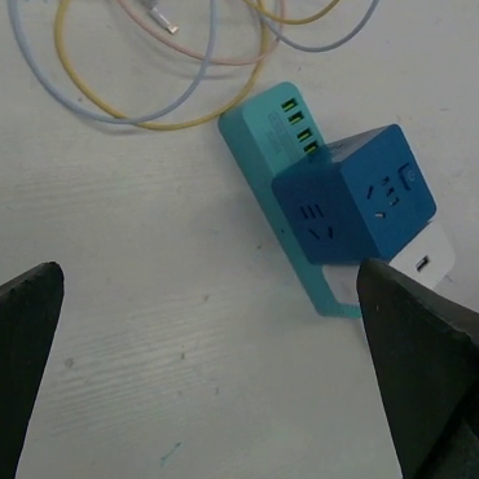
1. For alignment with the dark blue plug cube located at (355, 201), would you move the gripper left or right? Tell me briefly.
Right!
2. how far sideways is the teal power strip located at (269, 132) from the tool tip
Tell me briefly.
0.028 m right, roughly.
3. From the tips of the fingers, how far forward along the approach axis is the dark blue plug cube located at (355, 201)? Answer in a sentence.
The dark blue plug cube located at (355, 201) is 0.082 m ahead.
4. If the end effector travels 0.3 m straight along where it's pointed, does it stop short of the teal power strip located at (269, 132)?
no
